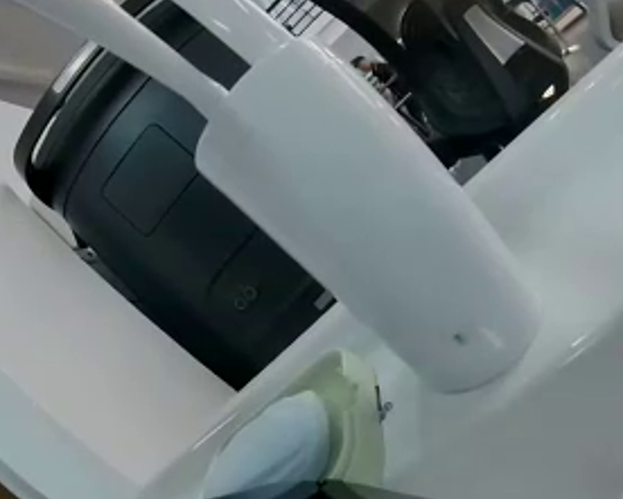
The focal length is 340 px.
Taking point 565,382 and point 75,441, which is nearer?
point 565,382

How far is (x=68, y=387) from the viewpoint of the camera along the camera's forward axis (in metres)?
0.33

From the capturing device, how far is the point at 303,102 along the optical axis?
3.40 inches

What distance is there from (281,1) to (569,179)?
5.98 m

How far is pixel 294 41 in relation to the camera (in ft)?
0.29

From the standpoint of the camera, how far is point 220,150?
94 millimetres

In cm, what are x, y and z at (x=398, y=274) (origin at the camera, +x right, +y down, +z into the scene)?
(2.4, 0.6, 9.2)

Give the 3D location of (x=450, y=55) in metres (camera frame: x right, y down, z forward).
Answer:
(0.339, -0.502, 0.798)

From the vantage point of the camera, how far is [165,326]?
1.906ft

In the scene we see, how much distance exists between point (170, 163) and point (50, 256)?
0.781 ft

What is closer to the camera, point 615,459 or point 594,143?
point 615,459

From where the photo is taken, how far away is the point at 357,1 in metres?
0.74

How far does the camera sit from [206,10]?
0.09 meters

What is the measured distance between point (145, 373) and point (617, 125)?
1.741 ft

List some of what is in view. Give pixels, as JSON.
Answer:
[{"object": "dish", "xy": [319, 427]}]

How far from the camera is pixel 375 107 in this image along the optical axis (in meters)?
0.09

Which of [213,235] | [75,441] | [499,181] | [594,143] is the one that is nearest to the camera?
[594,143]

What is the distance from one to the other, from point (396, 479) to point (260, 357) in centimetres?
49.7
